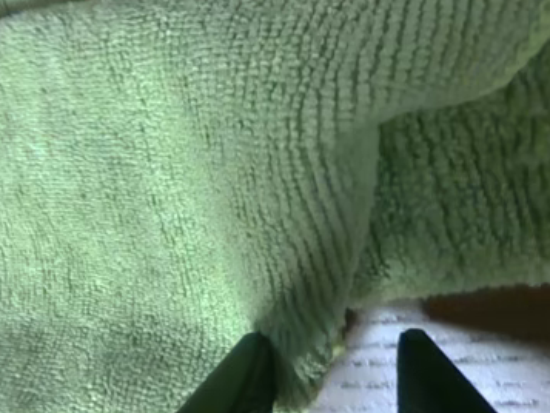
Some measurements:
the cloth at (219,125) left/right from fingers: 20 millimetres left
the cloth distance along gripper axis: 17 millimetres
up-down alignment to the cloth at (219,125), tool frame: 43 millimetres up
